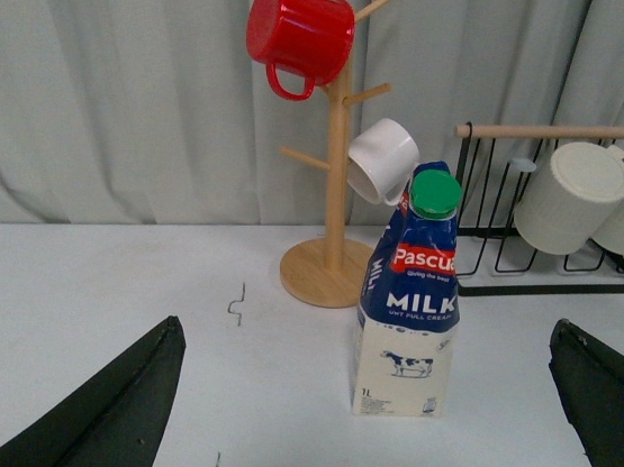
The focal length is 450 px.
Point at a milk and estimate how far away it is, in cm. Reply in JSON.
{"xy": [408, 289], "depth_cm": 29.2}
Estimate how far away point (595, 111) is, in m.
0.534
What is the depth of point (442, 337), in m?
0.313
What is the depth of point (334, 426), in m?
0.366
